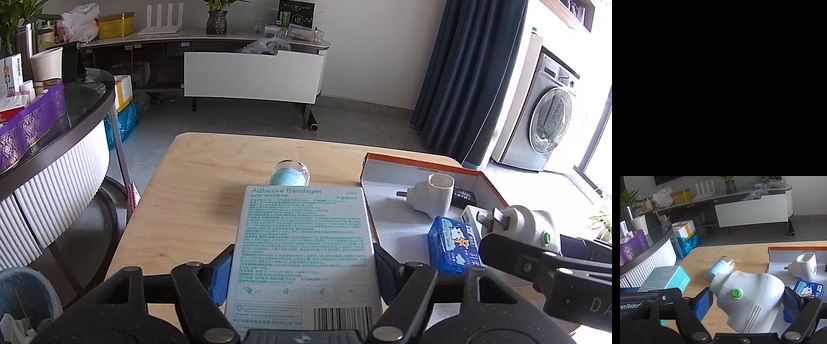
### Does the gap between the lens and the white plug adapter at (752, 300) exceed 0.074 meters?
Yep.

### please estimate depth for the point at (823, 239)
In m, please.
1.13 meters.

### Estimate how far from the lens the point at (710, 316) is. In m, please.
0.31 meters.

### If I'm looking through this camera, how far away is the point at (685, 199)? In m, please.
1.60 meters.

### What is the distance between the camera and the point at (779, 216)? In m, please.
1.16 meters.

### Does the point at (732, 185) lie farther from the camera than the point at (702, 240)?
Nope.

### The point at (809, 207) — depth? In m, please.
1.41 meters.

